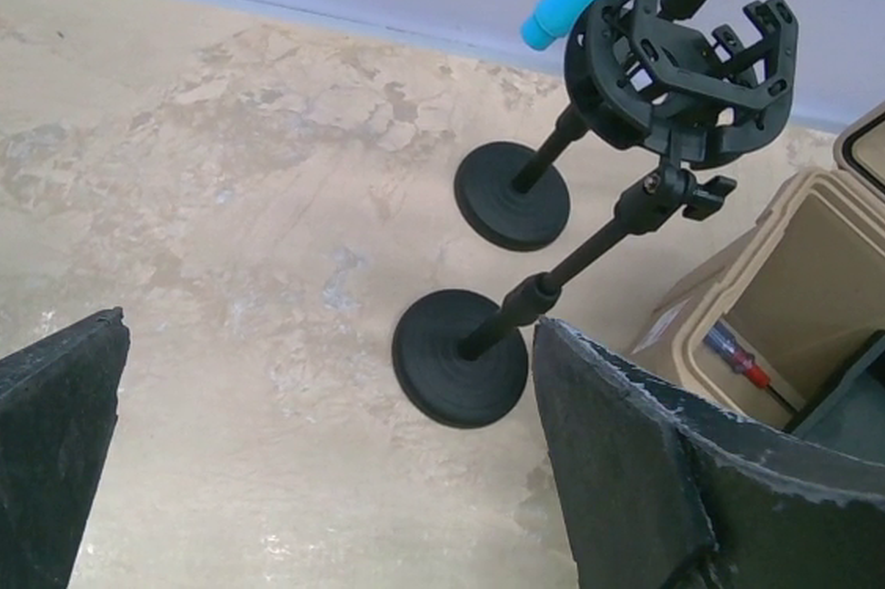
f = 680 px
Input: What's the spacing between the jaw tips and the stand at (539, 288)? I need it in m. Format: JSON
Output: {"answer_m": 0.283}
